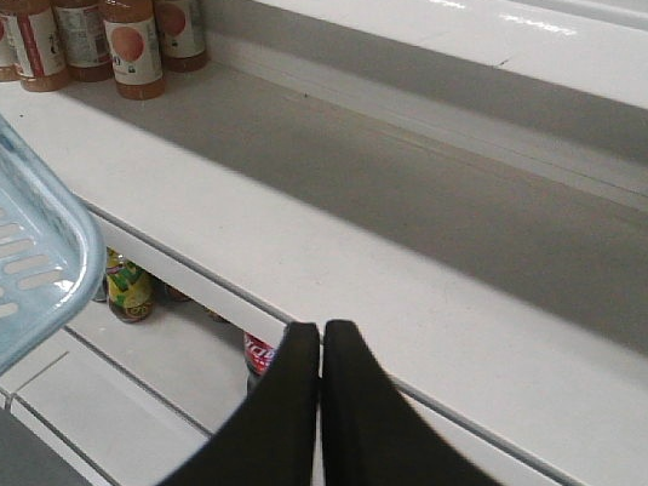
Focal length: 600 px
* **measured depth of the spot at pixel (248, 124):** 77.1 centimeters
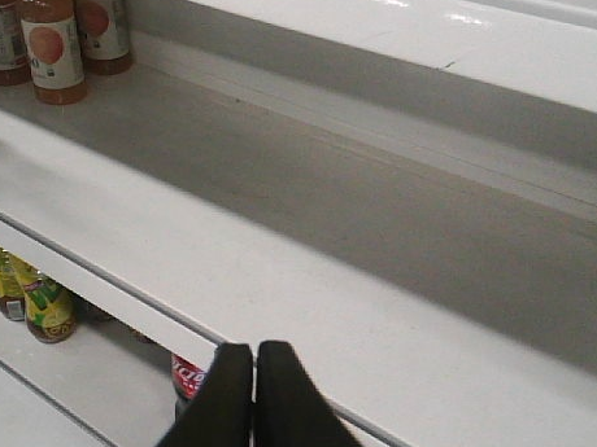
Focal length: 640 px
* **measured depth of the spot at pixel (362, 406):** 46.0 centimeters
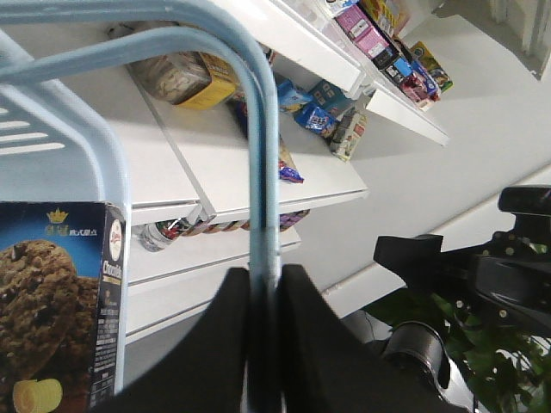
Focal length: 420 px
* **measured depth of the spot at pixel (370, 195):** 159.5 centimeters
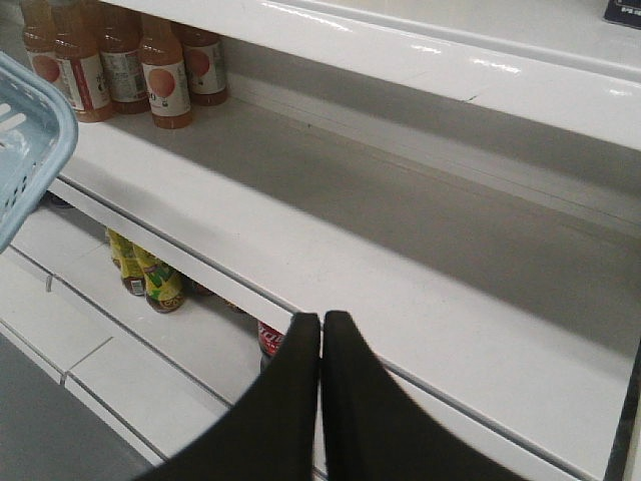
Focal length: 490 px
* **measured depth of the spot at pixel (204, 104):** 86.0 centimeters
